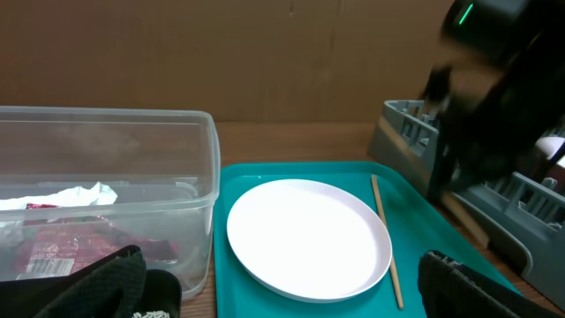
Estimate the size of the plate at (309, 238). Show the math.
True size ≈ 18.1 cm
Edge pixels: (227, 224), (390, 257)
Apparent size = √((390 - 227)² + (257 - 224)²) = 166 px
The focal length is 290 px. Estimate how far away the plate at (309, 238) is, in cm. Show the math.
Depth = focal length × true size / apparent size = 290 × 18.1 / 166 = 31.6 cm
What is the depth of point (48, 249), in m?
0.203
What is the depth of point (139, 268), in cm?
9.2
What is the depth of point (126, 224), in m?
0.210
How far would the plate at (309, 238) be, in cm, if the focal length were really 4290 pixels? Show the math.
Depth = focal length × true size / apparent size = 4290 × 18.1 / 166 = 467.8 cm
